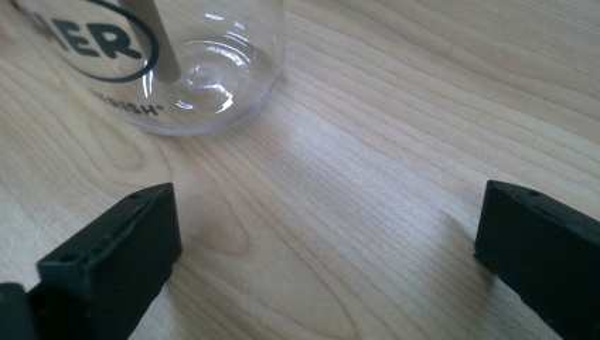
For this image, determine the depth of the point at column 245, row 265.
~9.6 cm
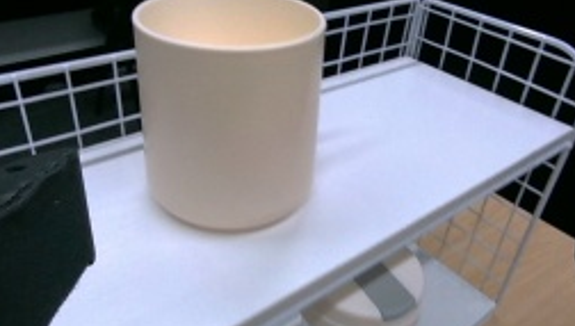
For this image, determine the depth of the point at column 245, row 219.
~22.3 cm
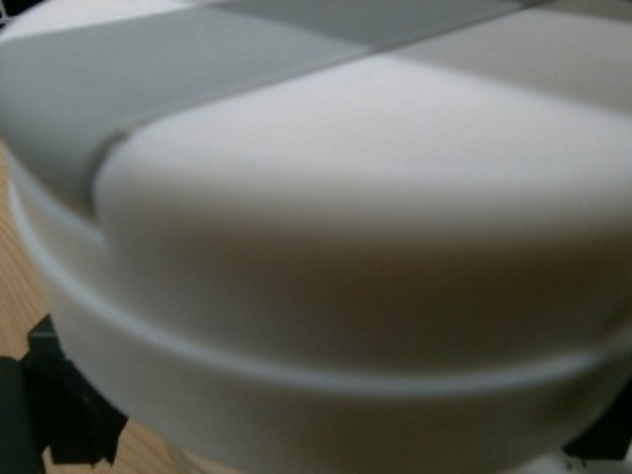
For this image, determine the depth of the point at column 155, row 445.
~16.4 cm
